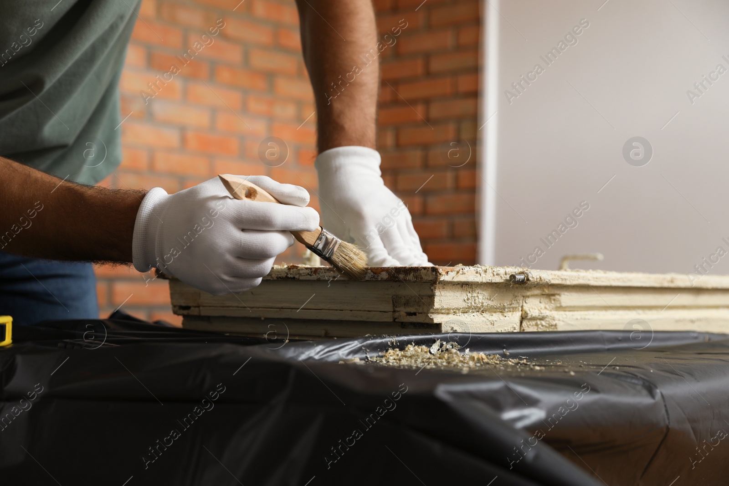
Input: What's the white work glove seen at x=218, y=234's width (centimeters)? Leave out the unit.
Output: 10.2
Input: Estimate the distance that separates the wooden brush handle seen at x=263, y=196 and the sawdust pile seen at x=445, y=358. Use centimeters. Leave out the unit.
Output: 22.6
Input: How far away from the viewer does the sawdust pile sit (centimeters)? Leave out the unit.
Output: 63.8
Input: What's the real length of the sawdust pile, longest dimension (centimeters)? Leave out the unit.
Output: 14.5
